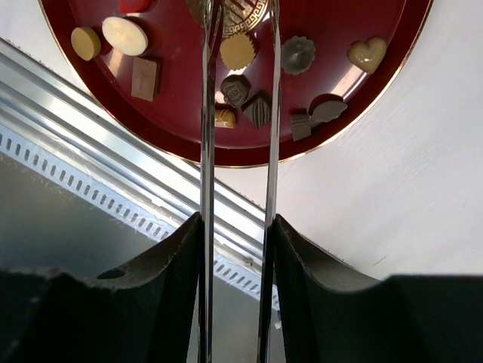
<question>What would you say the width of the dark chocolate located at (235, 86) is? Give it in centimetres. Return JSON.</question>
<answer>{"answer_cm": 2.5}</answer>
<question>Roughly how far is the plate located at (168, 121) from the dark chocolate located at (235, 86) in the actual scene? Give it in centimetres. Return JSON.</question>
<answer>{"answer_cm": 8.4}</answer>
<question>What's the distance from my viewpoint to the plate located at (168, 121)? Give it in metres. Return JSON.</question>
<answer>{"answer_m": 0.300}</answer>
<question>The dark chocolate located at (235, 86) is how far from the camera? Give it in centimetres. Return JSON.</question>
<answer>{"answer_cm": 25.8}</answer>
